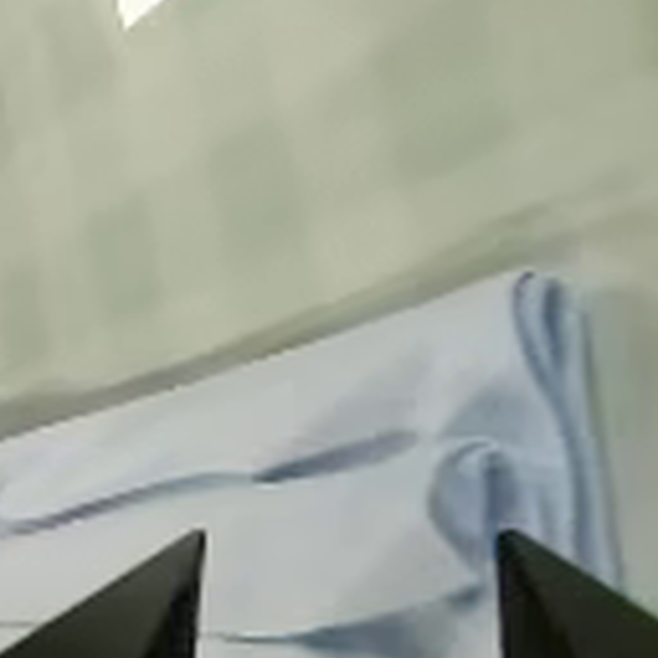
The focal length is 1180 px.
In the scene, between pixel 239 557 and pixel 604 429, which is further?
pixel 239 557

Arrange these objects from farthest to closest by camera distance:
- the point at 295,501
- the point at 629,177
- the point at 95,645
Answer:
1. the point at 295,501
2. the point at 629,177
3. the point at 95,645

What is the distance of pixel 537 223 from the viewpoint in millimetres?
288

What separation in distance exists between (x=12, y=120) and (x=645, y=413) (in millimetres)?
293

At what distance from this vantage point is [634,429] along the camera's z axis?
278 millimetres

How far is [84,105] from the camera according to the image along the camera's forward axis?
427 mm

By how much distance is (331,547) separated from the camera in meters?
0.36

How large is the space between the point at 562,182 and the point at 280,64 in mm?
106

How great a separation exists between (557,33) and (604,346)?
0.07m

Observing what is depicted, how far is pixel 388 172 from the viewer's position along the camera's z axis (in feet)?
1.05

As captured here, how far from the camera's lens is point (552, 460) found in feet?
0.97

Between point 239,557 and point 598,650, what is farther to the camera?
point 239,557

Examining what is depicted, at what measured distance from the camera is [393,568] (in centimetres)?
34.2

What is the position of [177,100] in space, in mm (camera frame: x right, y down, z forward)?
(-50, -75, 386)

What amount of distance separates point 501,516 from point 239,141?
14.2 centimetres

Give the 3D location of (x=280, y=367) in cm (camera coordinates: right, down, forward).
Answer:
(-1.5, 1.2, 36.5)

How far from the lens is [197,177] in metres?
0.38

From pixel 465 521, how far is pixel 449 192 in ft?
0.29

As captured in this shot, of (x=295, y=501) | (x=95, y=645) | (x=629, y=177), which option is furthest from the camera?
(x=295, y=501)

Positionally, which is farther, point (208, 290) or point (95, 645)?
point (208, 290)

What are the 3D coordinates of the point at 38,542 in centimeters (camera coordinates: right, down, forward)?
(-12.0, 8.8, 48.7)

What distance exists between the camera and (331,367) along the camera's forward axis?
0.35 m
